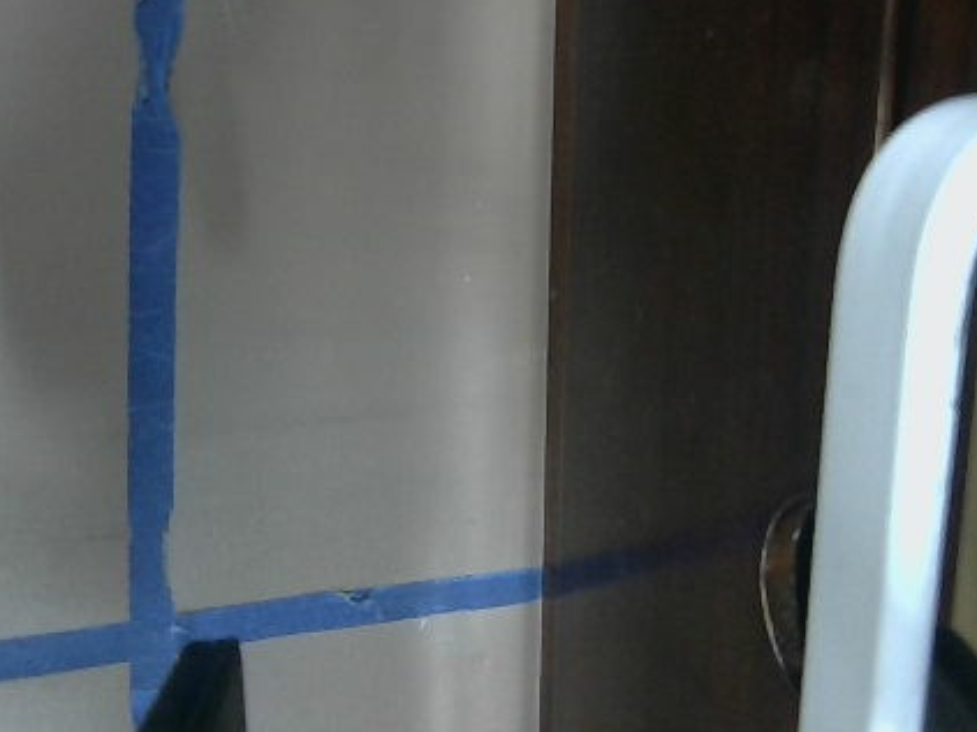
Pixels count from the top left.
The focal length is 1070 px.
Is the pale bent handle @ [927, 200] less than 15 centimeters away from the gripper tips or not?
yes
